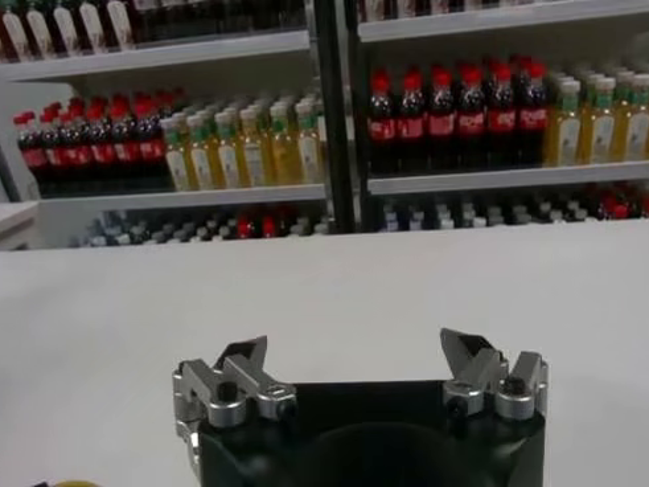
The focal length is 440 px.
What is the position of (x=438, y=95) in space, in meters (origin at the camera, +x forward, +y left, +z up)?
(1.025, -0.269, 0.347)

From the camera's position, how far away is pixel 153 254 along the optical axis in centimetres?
65.1

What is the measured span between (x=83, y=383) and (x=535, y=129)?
101.6cm

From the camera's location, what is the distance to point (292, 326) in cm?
44.7

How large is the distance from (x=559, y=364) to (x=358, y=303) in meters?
0.201

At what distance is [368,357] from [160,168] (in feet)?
3.272

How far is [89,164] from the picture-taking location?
1232 millimetres

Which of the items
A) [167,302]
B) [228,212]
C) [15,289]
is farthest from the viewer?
[228,212]

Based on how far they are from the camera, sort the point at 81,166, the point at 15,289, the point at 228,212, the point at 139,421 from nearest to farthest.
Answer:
1. the point at 139,421
2. the point at 15,289
3. the point at 81,166
4. the point at 228,212

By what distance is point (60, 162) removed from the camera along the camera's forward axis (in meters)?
1.239

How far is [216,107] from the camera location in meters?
1.242

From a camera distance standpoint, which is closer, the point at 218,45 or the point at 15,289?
the point at 15,289

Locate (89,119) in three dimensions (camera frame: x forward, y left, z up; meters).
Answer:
(1.191, 0.622, 0.327)

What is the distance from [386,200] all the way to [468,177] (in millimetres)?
300

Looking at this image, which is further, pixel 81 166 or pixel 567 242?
pixel 81 166

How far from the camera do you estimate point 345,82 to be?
94.0 centimetres

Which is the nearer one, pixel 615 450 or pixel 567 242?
pixel 615 450

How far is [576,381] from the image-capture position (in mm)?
332

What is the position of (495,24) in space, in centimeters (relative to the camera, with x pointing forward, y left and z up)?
(94.1, -37.3, 47.7)

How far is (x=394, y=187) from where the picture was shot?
3.558ft

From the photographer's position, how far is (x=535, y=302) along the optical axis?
43.3cm

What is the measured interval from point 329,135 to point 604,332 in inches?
28.64

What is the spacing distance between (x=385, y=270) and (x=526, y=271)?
0.528 ft
